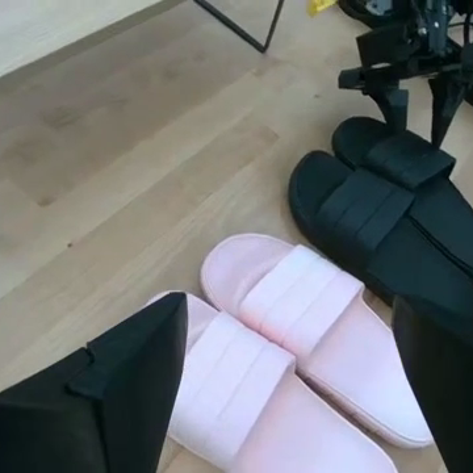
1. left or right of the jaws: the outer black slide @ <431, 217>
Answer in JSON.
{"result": "right"}
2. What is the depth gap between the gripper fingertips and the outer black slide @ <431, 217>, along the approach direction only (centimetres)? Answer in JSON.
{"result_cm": 34.9}
